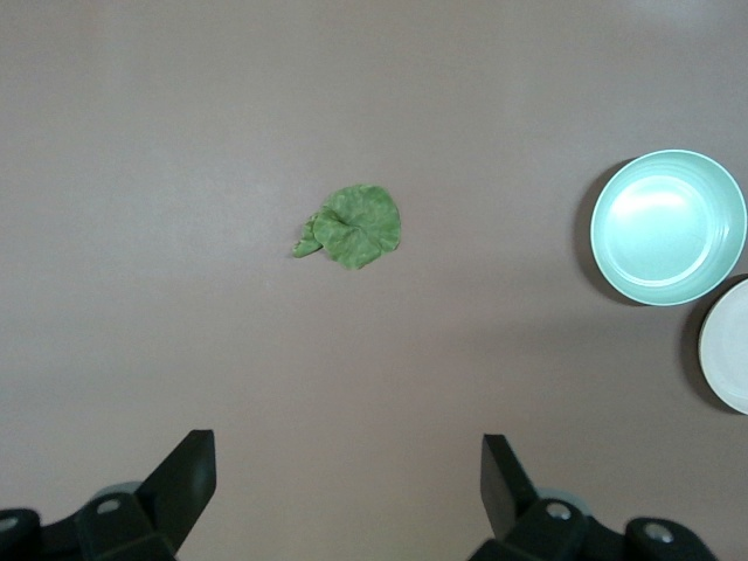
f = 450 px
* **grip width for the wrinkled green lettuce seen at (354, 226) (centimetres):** 11.7
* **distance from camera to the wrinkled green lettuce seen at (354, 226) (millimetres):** 599
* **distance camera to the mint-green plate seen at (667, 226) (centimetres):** 59.5
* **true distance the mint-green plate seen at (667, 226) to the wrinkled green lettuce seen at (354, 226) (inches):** 16.3
